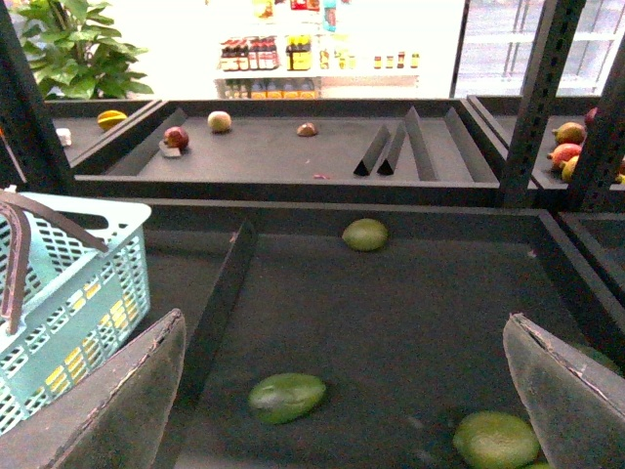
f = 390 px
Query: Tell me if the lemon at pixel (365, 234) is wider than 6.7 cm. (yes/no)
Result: Yes
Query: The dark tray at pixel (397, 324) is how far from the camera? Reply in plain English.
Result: About 64.1 cm from the camera.
